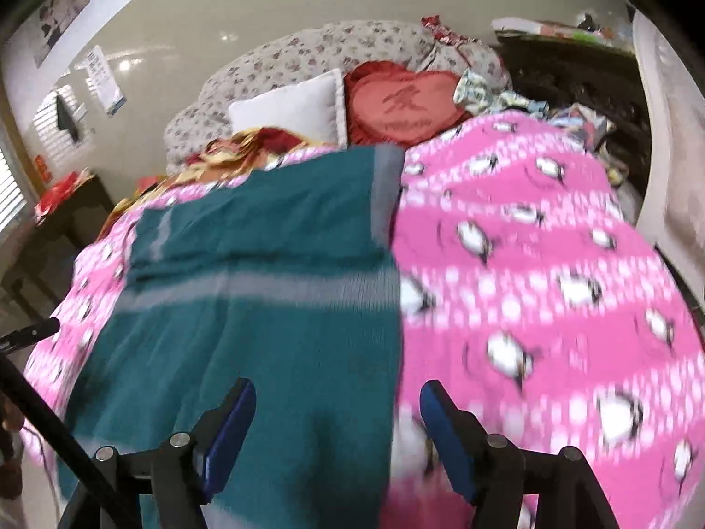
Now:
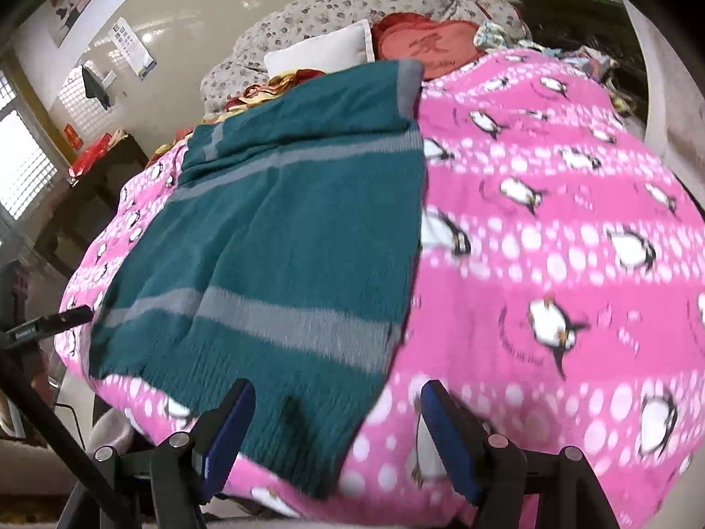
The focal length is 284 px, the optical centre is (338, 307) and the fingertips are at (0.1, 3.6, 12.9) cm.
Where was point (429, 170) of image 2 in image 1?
[406, 336]
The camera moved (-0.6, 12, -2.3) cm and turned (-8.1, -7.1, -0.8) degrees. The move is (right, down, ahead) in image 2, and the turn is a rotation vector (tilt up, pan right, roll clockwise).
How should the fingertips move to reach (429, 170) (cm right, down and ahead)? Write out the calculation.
Same point in image 1: (406, 336)
Lens distortion: too large to triangulate
Depth by eye ≈ 23.2 cm
Right of the camera ≈ 8.5 cm
Down from the camera ≈ -12.7 cm
Offset = (right, down, depth) - fingertips = (8.5, -12.7, 23.2) - (0.1, 3.6, 12.9) = (8.4, -16.3, 10.3) cm
Between the fingers? no
